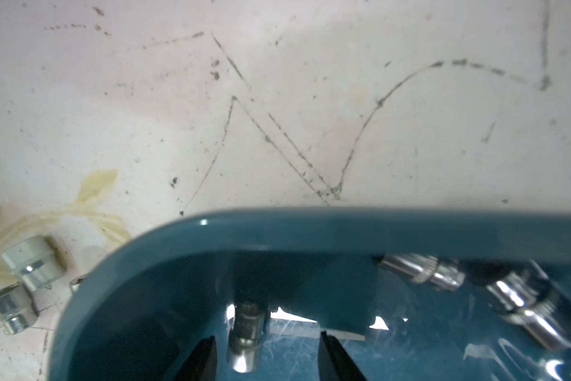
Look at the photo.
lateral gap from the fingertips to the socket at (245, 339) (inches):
left 0.4
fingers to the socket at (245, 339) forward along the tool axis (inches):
0.5
